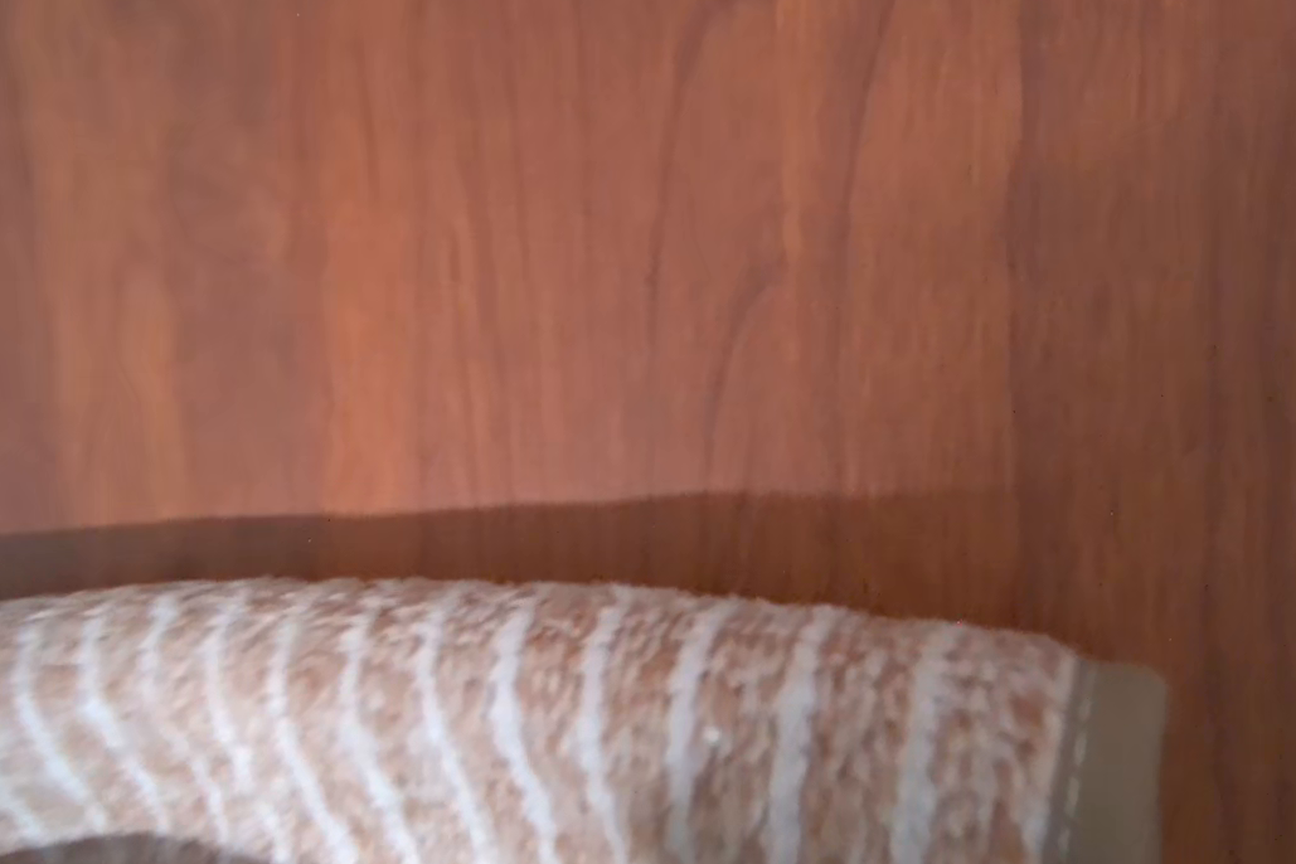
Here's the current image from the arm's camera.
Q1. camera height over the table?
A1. The lens's height over the table is 4.7 inches.

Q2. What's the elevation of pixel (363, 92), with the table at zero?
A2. Pixel (363, 92) is 0.0 inches above the table.

